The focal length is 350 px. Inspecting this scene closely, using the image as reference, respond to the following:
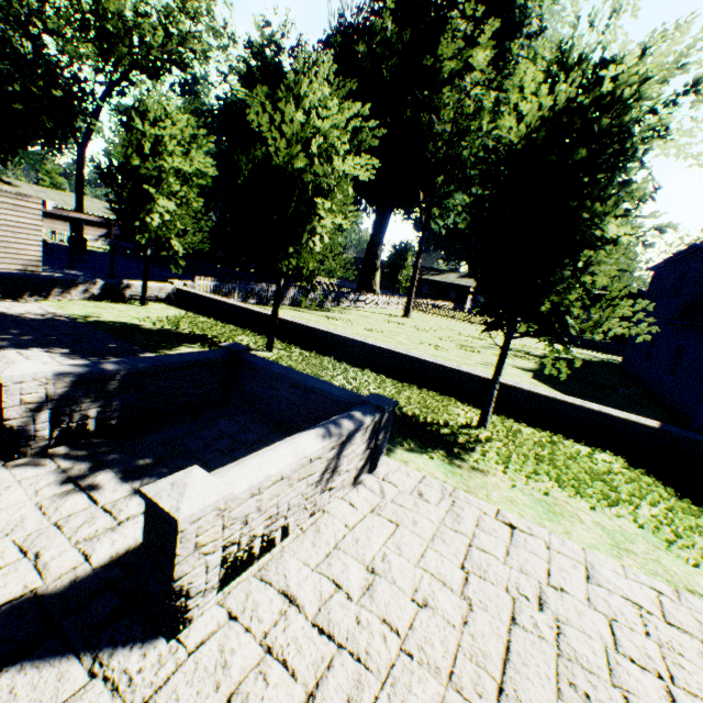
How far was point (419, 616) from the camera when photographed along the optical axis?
10.1 ft

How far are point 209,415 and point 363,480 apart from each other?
2.91 metres

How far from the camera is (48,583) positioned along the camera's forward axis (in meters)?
2.78

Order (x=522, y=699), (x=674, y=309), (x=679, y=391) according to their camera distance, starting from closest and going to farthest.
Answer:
(x=522, y=699)
(x=679, y=391)
(x=674, y=309)

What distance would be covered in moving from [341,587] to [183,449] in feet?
9.55

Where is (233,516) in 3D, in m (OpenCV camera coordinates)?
(-0.96, 1.34, 2.85)

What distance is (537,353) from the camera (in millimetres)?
23312

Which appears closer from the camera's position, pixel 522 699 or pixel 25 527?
pixel 522 699

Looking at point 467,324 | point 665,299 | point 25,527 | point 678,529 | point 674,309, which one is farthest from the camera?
point 467,324

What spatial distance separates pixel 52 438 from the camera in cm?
436

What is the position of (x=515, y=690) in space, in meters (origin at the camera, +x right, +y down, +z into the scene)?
(1.24, 2.55, 2.64)

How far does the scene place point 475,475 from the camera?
18.8 feet

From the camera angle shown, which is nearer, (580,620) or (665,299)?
(580,620)

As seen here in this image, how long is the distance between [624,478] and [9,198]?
23.4 meters

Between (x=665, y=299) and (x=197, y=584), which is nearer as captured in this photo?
(x=197, y=584)

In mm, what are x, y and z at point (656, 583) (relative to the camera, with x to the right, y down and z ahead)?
(3506, 2672, 4043)

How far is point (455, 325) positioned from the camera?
32000mm

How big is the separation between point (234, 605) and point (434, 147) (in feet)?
92.7

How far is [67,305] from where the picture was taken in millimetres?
11922

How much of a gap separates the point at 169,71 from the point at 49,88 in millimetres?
11314

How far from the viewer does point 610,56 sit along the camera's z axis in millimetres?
6398

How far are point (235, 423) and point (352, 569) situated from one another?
331cm

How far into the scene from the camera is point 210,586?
2746 mm
